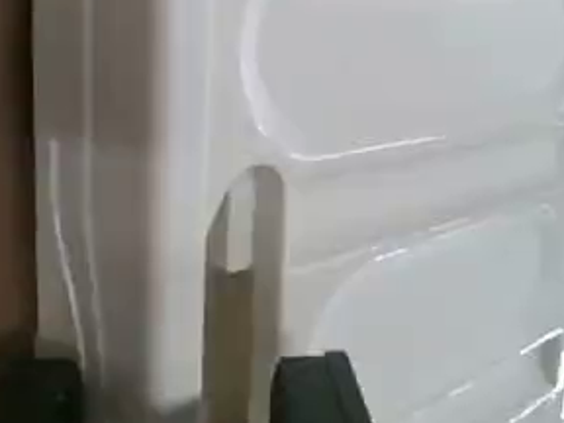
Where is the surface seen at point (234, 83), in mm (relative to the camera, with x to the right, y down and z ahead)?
(-10, -27, 155)

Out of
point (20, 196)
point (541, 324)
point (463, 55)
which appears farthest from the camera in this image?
point (541, 324)

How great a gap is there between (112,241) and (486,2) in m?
0.135

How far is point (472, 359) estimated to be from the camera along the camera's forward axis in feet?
0.850

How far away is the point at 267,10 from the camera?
0.515ft

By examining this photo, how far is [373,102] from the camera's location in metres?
0.191

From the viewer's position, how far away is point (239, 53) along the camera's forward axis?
154 millimetres

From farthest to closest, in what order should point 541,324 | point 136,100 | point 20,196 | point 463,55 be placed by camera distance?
point 541,324, point 463,55, point 20,196, point 136,100

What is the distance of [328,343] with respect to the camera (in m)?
0.203

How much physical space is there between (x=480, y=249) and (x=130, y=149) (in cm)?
14.6

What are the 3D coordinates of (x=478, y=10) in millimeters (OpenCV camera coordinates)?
(55, -57, 214)

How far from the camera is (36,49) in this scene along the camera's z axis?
0.150 meters

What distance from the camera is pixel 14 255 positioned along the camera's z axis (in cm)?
16.7

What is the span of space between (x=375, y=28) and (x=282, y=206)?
49 mm

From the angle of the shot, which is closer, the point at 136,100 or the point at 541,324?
the point at 136,100

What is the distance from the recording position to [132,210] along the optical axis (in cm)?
13.6

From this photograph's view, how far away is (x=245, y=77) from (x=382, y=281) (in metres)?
0.081

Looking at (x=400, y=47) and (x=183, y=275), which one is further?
(x=400, y=47)

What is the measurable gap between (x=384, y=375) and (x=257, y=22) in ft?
0.379

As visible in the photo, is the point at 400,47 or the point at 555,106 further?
the point at 555,106

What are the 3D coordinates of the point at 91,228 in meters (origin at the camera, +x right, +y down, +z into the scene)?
(-0.037, 0.003, 0.144)

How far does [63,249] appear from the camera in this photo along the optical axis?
15.1 centimetres

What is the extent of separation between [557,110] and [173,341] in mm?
176
